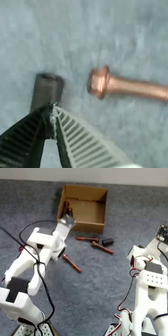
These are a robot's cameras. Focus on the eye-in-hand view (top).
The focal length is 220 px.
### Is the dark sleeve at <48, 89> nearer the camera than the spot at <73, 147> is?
no

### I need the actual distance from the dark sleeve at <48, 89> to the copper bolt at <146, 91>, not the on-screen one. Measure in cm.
around 5.9 centimeters

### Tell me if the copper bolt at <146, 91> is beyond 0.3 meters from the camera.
no

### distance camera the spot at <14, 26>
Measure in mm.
around 129 millimeters

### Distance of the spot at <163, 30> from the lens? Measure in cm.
around 13.0 centimeters

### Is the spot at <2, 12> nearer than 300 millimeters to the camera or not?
yes

